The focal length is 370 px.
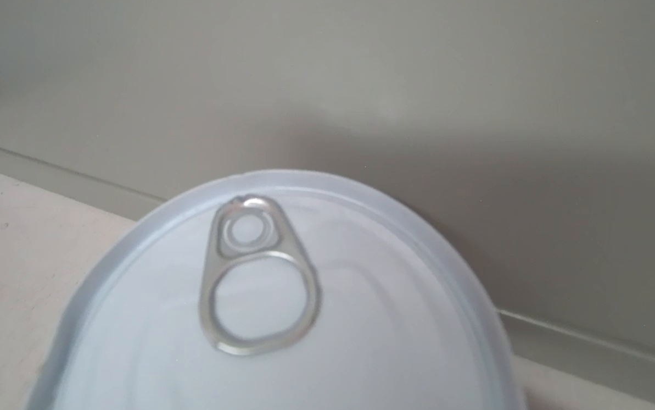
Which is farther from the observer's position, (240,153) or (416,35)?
(240,153)

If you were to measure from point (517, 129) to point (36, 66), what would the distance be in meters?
0.135

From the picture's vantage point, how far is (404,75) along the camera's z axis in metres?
0.068

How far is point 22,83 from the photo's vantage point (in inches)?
4.54

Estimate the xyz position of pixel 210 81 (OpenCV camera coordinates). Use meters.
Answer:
(-0.029, -0.029, 0.086)

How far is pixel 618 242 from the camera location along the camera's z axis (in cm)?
8.0

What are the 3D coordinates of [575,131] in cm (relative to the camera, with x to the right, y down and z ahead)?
(4.1, -1.2, 6.6)

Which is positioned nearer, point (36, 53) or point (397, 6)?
point (397, 6)

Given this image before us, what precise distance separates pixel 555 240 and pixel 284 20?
0.071 metres

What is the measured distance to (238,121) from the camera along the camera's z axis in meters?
0.093

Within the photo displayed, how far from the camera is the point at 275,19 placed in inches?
2.69

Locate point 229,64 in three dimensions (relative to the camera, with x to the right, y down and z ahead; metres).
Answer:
(-0.023, -0.030, 0.080)

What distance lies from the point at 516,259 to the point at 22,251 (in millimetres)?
193

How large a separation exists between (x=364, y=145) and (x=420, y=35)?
0.089 ft

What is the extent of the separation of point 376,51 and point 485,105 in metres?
0.021

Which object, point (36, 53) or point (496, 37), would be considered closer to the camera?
point (496, 37)

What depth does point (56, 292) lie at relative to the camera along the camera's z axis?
0.467ft

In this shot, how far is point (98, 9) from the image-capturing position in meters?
0.081

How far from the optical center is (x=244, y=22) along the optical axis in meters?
0.071

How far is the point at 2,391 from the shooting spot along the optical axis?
122 mm
